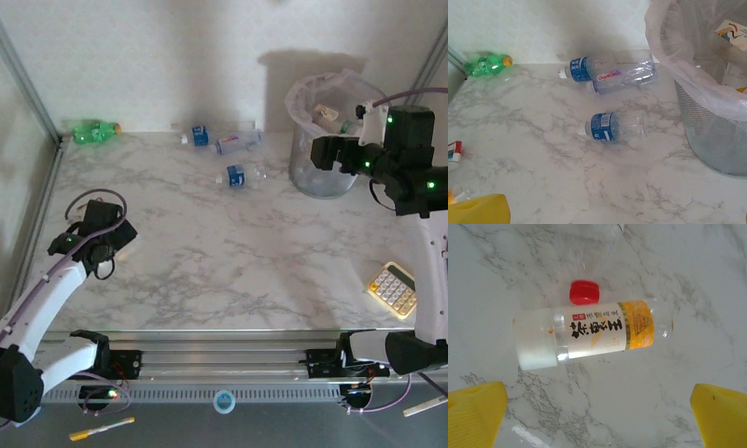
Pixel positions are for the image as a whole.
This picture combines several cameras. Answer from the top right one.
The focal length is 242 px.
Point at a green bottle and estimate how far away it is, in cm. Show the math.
Pixel: (489, 64)
Endpoints: (485, 55), (492, 74)
Span in pixels = √((492 − 485)² + (74 − 55)²) = 20 px
Physical span ≈ 6.2 cm
Distance from the camera = focal length × physical span / span in pixels = 242 × 6.2 / 20 = 75.0 cm
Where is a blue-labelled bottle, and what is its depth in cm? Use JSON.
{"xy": [611, 127], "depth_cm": 52.5}
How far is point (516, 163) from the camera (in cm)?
59.9
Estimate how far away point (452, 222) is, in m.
0.068
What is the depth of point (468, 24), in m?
0.687
